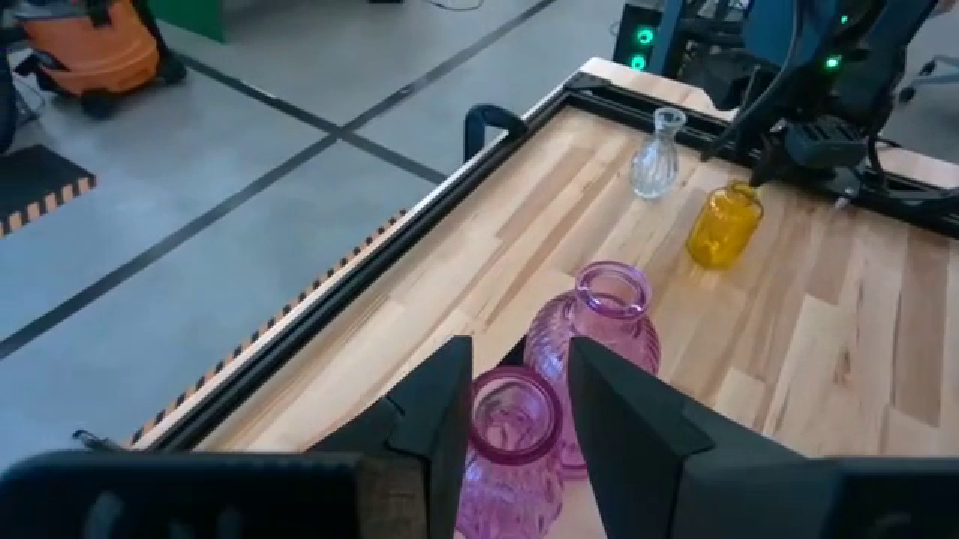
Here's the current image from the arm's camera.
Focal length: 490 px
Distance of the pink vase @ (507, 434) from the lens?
Around 170mm.

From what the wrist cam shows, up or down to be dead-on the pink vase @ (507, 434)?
Down.

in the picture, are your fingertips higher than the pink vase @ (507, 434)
Yes.

